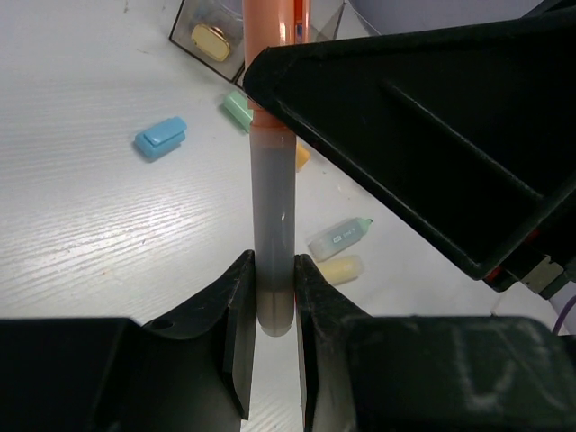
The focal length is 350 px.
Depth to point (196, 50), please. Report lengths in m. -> about 0.368 m
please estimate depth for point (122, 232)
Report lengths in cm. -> about 26.5 cm
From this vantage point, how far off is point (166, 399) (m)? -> about 0.039 m
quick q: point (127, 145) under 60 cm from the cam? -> yes
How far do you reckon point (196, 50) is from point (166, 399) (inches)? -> about 15.5 in
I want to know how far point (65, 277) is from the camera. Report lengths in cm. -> about 23.3 cm
